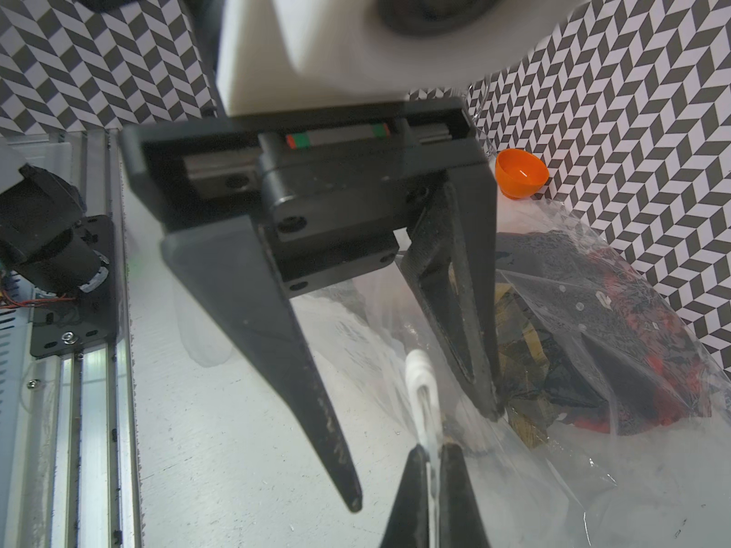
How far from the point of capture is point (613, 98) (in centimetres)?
44.3

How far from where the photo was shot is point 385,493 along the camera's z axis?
31.9cm

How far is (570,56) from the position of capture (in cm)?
49.1

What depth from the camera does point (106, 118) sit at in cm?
60.7

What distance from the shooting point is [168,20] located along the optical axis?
1.744 ft

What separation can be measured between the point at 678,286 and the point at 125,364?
0.755 meters

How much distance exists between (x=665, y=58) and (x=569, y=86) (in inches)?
5.64

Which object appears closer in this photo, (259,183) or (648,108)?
(259,183)

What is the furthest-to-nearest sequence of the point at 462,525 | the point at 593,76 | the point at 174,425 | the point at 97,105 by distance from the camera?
the point at 97,105, the point at 593,76, the point at 174,425, the point at 462,525

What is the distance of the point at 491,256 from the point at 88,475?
16.27 inches

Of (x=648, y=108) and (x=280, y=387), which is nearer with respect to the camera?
(x=280, y=387)

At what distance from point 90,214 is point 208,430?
36.0 cm

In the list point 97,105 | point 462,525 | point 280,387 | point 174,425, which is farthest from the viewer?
point 97,105

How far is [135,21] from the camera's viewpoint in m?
0.523

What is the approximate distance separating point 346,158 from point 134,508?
14.83 inches

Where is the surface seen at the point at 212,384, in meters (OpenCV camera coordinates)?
(-0.171, 0.119, 0.373)

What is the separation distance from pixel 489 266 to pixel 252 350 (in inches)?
2.95

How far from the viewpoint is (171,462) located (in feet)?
1.076

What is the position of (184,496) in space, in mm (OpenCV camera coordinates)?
(-169, 197, 312)

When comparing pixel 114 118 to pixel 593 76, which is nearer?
pixel 593 76

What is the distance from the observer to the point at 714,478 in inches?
13.56

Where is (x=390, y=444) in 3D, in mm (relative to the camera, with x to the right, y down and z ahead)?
(31, 183, 347)

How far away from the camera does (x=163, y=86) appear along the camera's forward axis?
0.596m
